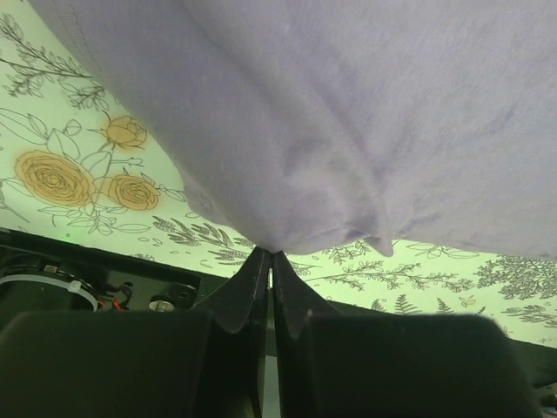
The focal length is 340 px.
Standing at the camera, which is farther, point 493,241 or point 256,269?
point 493,241

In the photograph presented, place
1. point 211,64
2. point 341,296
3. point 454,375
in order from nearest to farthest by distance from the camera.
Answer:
point 454,375 < point 211,64 < point 341,296

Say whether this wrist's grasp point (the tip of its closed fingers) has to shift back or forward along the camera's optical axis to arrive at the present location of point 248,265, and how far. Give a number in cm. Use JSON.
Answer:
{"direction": "back", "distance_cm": 3.3}

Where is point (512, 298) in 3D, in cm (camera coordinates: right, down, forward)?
(18.5, 6.6, 25.9)

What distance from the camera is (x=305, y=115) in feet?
0.49

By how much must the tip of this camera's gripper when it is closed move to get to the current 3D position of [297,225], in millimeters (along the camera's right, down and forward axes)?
(16, -11, 46)

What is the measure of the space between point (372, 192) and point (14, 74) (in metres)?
0.17

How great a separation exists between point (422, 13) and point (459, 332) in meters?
0.13

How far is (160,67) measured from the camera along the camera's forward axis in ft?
0.44

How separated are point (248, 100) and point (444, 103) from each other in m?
0.08

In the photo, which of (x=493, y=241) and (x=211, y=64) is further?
(x=493, y=241)

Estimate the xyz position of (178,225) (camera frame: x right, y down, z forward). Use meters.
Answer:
(-0.056, 0.008, 0.205)

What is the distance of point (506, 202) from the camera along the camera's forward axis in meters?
0.18

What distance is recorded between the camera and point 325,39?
0.13m

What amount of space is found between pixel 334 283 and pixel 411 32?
171 mm

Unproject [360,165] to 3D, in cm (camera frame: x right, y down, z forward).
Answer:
(4.4, -2.3, 16.8)

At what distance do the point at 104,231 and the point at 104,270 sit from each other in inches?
1.69

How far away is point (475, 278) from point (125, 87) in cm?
24.8

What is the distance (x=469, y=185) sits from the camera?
174mm

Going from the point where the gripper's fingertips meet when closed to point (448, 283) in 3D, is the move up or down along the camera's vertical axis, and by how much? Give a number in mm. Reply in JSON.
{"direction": "down", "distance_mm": 33}

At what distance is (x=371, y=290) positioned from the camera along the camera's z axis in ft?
0.83

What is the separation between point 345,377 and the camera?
3.0cm

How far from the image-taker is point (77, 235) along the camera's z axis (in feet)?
0.70

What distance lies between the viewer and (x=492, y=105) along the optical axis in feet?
0.47

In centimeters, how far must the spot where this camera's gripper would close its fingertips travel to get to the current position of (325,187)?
5.2

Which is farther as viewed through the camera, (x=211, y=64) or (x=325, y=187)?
(x=325, y=187)

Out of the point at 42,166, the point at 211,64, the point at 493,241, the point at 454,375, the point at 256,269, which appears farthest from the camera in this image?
the point at 493,241
